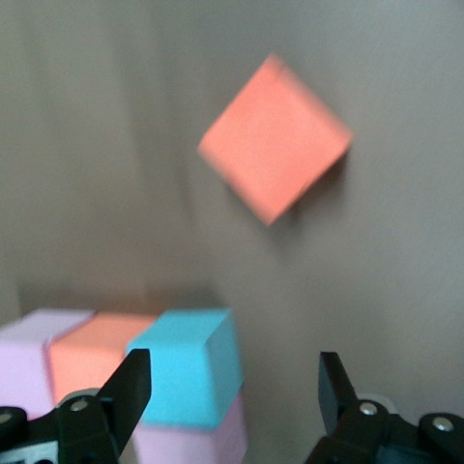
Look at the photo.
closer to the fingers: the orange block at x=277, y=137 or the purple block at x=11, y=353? the orange block
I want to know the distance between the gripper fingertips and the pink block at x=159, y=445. 14.1 cm
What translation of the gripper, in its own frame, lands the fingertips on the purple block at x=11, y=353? 17.5 cm left, 3.6 cm down and 11.1 cm forward
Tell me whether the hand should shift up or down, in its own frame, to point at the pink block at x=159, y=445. down
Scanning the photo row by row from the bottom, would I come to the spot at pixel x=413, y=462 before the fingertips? yes
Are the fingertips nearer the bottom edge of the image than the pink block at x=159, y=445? no
